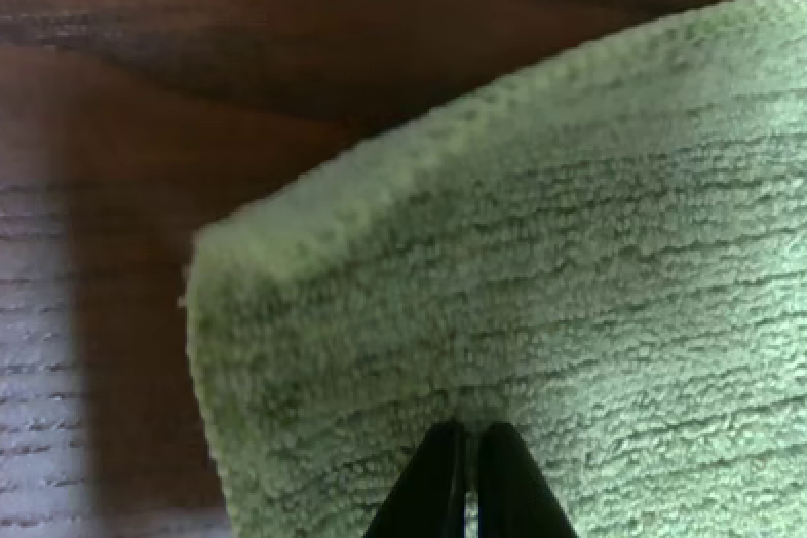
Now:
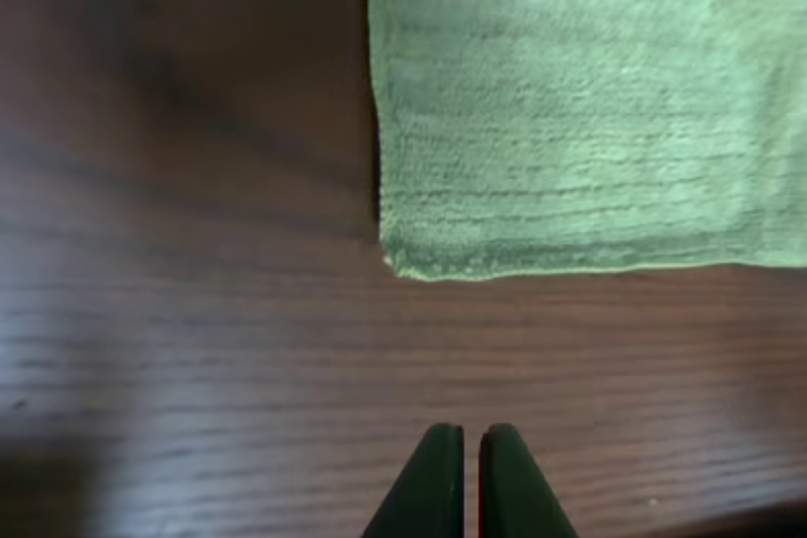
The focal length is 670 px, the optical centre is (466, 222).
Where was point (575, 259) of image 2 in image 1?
out of view
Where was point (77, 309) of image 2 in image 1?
out of view
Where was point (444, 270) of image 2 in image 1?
out of view
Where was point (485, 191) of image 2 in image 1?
out of view
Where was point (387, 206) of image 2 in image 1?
out of view
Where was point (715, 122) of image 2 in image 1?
out of view
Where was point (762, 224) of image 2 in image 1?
out of view
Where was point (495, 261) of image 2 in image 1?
out of view
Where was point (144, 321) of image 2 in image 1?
out of view
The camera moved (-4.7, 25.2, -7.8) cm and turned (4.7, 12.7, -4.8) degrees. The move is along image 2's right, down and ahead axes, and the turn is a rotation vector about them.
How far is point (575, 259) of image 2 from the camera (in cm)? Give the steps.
In image 1: out of view, so can't triangulate
Depth by eye ≈ 20.9 cm
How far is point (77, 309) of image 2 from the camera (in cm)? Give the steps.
In image 1: out of view, so can't triangulate
Depth by eye ≈ 15.5 cm
